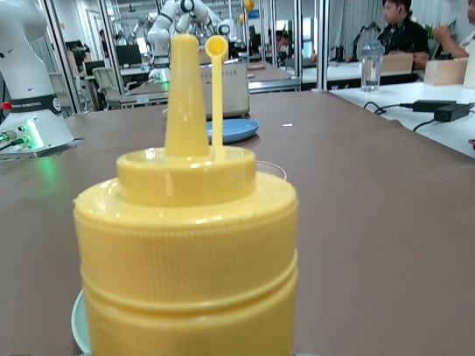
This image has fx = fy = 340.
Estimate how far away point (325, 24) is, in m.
1.496
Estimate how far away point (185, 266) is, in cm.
7.7
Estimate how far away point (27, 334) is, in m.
0.315
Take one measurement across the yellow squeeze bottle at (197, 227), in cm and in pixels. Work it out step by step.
True span ≈ 5.7 cm
Edges: (76, 227), (296, 227)
Apparent span = 296 - 76 = 220 px
